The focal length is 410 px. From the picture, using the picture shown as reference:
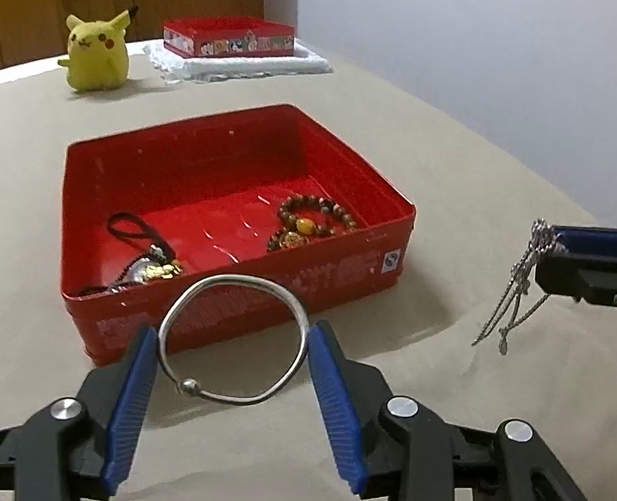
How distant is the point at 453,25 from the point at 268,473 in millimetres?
1390

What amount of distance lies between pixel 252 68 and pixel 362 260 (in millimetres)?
601

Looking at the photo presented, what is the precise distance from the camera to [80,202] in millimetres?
339

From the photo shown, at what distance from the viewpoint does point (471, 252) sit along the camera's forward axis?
0.365 m

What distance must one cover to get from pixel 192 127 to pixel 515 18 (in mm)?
1050

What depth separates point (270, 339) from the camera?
27.4 centimetres

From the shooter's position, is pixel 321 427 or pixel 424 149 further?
pixel 424 149

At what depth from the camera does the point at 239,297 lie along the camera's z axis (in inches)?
9.87

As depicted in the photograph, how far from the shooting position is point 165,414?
0.219 m

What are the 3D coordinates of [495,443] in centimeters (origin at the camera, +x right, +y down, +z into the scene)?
(4.2, 4.1, 7.4)

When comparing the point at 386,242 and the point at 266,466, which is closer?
the point at 266,466

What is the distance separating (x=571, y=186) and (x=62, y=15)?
232.2cm

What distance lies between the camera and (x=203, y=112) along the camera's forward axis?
58.3 centimetres

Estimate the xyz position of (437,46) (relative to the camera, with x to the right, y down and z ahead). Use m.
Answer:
(0.485, -0.700, 1.260)

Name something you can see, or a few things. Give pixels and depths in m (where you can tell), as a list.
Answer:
- brown bead bracelet (316,220)
- yellow Pikachu plush (96,51): 0.597 m
- silver ball chain (514,299)
- black-corded charm (147,256): 0.303 m
- white folded cloth (240,65): 0.728 m
- silver bangle (233,289)

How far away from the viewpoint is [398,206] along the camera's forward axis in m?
0.312

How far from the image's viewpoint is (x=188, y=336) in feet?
0.827
